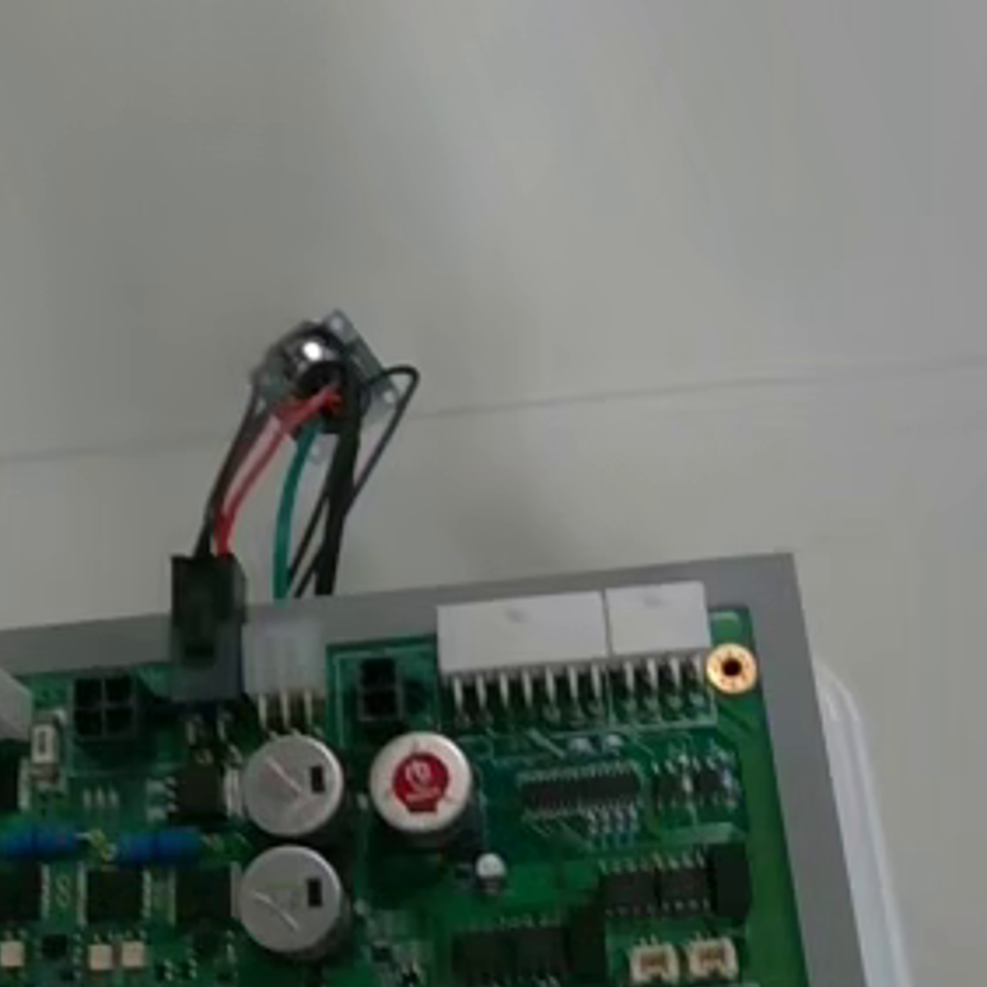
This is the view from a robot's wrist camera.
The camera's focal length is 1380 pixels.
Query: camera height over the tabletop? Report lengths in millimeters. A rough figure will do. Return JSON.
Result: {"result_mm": 382}
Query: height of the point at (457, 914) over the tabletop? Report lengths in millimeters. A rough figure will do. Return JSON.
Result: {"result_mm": 135}
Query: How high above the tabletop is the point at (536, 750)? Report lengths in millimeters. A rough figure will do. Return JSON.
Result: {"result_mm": 138}
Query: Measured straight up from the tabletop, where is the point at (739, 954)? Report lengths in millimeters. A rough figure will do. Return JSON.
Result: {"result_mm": 135}
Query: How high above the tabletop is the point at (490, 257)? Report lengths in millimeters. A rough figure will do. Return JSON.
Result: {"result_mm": 0}
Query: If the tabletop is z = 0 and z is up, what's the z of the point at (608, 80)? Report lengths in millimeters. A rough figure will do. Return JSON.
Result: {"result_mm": 0}
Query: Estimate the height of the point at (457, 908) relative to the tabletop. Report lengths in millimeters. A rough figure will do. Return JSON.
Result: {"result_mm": 135}
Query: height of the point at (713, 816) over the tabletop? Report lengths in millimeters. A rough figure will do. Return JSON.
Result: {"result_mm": 136}
